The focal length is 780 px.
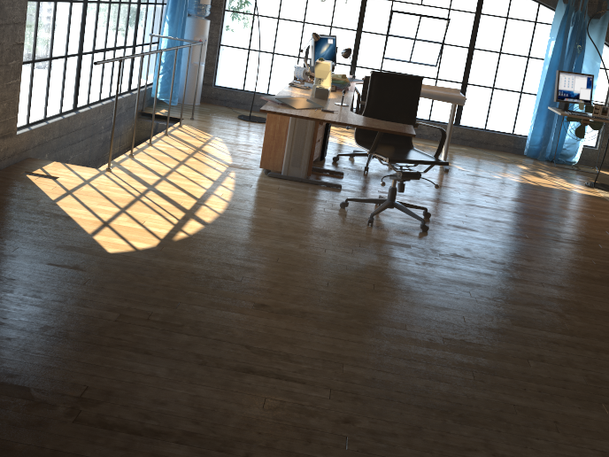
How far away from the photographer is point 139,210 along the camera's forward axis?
16.0 feet

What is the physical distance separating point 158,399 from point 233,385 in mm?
304

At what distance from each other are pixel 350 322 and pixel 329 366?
0.49 meters

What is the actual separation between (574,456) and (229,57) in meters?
23.1

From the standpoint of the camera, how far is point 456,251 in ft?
16.7

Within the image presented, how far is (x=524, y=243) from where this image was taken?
555 cm

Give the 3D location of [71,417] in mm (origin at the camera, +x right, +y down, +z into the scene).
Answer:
(-757, 608, 2595)

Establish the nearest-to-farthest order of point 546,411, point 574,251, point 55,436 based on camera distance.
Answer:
point 55,436, point 546,411, point 574,251

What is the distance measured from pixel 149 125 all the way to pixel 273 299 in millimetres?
4917

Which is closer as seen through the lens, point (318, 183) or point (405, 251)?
point (405, 251)

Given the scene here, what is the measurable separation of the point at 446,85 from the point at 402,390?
1720 cm

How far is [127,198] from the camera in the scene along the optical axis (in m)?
5.07

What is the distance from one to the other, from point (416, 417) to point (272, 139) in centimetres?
362

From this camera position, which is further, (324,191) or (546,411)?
(324,191)

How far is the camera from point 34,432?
97.8 inches

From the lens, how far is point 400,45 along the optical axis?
21144 millimetres

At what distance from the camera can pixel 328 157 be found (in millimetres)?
7457

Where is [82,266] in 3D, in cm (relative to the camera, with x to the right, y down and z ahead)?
(-109, 18, 384)

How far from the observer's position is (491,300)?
14.1 feet

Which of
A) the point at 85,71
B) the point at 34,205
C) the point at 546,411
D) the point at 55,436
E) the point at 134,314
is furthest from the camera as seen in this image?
the point at 85,71

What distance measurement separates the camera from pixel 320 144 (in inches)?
279

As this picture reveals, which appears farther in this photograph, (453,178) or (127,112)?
(127,112)

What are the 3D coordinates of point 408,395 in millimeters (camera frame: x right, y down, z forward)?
(401, 640, 3115)
